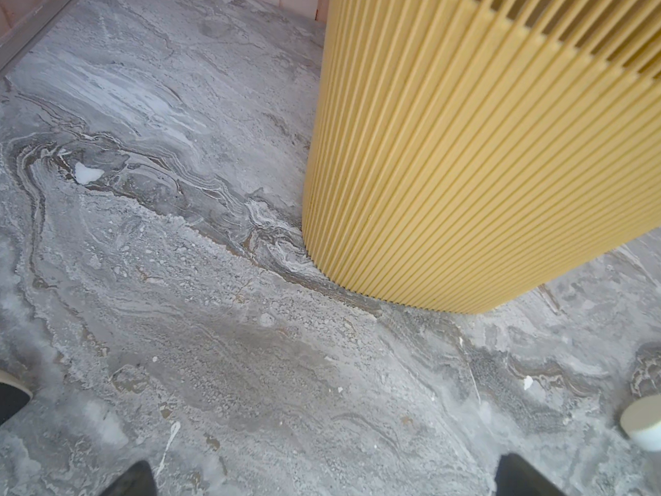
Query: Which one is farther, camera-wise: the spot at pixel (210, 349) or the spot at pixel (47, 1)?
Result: The spot at pixel (47, 1).
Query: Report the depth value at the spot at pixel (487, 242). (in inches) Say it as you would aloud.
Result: Eight inches.
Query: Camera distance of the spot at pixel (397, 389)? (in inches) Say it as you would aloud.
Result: Ten inches.
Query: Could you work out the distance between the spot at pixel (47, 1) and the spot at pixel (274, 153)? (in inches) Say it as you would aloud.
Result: Twelve inches.
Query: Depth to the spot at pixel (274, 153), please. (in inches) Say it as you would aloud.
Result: Thirteen inches.
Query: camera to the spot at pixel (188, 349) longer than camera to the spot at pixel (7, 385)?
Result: Yes.
